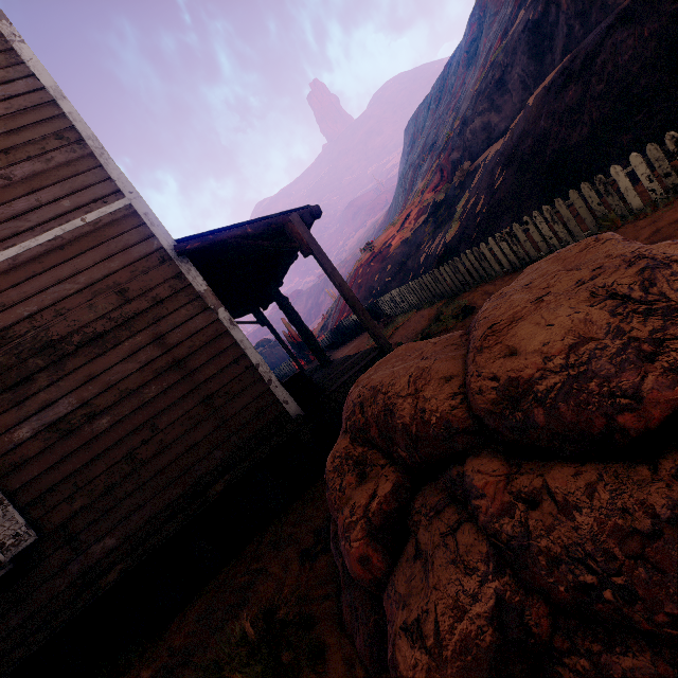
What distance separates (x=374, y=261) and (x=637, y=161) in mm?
17326

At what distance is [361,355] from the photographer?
6555 millimetres

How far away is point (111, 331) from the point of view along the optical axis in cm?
458

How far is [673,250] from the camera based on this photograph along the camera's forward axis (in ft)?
5.26

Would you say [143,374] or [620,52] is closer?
[143,374]

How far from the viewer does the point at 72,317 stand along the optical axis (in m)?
4.45

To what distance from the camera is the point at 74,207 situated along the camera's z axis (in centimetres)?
465

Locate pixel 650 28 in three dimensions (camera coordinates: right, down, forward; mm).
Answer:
(6442, -6420, 7000)

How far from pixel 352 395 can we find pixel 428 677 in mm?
1836

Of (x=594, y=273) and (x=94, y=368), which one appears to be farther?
(x=94, y=368)

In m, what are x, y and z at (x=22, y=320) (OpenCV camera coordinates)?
(-3.99, -0.23, 4.28)

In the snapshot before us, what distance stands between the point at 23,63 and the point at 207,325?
14.5ft

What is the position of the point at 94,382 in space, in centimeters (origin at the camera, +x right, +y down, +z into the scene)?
(-319, 57, 443)

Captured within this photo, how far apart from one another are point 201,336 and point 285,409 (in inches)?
64.4

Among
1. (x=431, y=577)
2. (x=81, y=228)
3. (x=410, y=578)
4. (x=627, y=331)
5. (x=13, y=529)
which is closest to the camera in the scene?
(x=627, y=331)

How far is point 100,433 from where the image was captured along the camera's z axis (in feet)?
14.3

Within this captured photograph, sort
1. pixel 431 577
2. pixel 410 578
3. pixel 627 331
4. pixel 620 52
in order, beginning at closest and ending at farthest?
pixel 627 331 → pixel 431 577 → pixel 410 578 → pixel 620 52

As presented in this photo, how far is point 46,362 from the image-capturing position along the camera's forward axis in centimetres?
428

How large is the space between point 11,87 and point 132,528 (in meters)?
6.14

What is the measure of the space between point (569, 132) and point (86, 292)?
38.2 ft

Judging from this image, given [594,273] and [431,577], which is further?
[594,273]

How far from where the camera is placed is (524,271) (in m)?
2.61

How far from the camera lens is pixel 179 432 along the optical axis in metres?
4.64
